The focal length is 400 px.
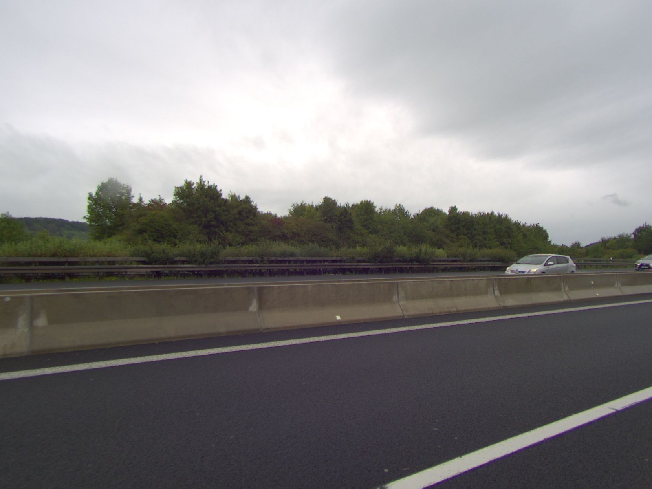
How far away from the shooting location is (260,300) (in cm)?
748

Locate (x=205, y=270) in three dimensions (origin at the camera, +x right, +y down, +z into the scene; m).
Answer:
(-7.44, 1.56, 24.47)

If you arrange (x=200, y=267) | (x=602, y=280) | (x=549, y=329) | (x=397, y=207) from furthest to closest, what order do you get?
(x=397, y=207), (x=200, y=267), (x=602, y=280), (x=549, y=329)

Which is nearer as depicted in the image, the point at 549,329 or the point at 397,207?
the point at 549,329

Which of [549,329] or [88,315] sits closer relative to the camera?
[88,315]

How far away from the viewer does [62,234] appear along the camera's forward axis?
754 inches

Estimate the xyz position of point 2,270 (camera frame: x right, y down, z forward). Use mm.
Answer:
(-14448, 1104, 17263)

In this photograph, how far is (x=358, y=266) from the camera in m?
29.0

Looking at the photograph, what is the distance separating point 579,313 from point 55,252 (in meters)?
21.9

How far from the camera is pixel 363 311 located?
8.63 m

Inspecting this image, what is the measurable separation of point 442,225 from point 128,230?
5817 centimetres

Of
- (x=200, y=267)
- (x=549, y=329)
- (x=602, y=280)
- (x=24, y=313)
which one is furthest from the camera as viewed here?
(x=200, y=267)

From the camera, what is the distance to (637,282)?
1598 cm

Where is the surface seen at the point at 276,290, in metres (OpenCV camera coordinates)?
(-0.95, 0.85, 7.66)

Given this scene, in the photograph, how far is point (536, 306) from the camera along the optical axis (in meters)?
11.0

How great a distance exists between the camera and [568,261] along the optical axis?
907 inches

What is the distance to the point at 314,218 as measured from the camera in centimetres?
6292

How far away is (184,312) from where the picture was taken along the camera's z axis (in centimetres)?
668

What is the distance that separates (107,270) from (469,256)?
2751 centimetres

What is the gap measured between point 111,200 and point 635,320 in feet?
173

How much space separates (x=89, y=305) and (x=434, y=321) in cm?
635

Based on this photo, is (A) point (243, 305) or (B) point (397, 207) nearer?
(A) point (243, 305)

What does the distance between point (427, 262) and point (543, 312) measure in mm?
22018
